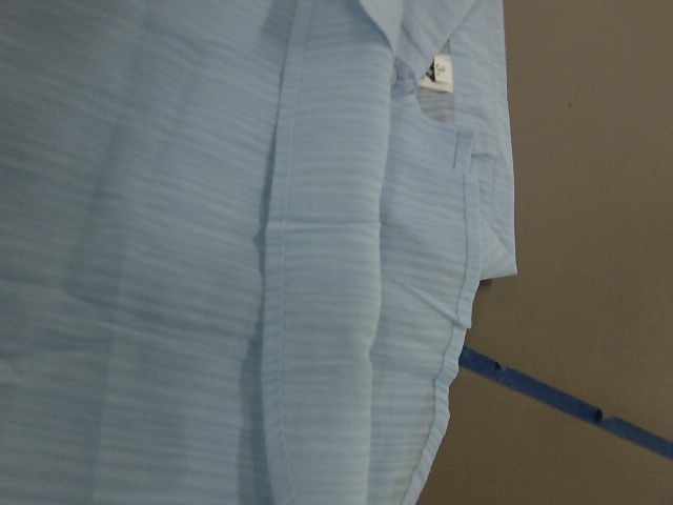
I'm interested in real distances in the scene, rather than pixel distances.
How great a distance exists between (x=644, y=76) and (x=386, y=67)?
238 mm

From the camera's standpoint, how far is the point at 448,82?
0.267 meters

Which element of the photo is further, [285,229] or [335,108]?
[335,108]

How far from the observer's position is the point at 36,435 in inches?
6.01

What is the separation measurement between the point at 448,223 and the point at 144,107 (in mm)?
147

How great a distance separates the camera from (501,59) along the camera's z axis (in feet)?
0.960

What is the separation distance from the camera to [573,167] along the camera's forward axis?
12.01 inches

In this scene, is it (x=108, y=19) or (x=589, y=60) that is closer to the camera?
(x=108, y=19)

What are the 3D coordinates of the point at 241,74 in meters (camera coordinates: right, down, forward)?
(-0.042, -0.077, 0.213)

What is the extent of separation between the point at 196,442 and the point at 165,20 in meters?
0.169

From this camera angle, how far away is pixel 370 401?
0.677 feet

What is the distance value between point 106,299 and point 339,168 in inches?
4.38

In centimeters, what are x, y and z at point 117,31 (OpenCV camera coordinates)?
(-8.8, -8.8, 19.3)

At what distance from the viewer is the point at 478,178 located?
261 millimetres

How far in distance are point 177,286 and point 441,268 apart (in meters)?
0.122

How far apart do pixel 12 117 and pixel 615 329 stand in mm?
317

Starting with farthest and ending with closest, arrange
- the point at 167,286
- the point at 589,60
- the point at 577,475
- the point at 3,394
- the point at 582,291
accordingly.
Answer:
the point at 589,60, the point at 582,291, the point at 577,475, the point at 167,286, the point at 3,394

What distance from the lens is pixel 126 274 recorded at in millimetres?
174

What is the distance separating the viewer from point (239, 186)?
0.201 meters

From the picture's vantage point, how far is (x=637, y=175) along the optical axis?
332 mm

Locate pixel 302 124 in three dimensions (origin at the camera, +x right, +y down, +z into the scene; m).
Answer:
(-0.016, -0.057, 0.219)

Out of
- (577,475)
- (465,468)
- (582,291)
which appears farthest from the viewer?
(582,291)

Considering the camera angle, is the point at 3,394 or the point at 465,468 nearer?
the point at 3,394
